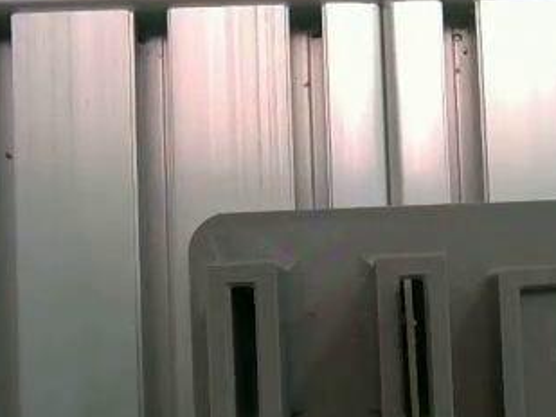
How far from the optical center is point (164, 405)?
0.179 metres

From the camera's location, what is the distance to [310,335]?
0.169 metres

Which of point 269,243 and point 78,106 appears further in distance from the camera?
point 78,106

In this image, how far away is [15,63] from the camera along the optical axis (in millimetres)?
198

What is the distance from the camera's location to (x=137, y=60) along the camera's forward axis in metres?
0.197

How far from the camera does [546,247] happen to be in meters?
0.166

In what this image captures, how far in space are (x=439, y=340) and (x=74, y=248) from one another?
96 mm

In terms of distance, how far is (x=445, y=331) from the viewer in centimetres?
14.8

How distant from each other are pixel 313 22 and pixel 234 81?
27mm

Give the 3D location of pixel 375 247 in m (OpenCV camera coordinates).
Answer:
(0.024, 0.009, 0.171)

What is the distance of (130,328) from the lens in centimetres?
18.3

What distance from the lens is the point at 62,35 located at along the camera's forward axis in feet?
0.648

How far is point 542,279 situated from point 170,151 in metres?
0.099

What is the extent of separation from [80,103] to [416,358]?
0.356 feet

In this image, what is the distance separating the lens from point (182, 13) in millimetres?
195

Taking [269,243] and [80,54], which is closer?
[269,243]

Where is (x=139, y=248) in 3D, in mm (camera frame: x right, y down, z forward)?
(-34, 11, 187)

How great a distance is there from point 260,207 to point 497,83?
0.069 meters

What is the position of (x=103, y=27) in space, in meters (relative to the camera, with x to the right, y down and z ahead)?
(-0.044, -0.045, 0.197)

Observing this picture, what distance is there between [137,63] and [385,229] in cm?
7.9

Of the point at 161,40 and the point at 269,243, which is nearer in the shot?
the point at 269,243
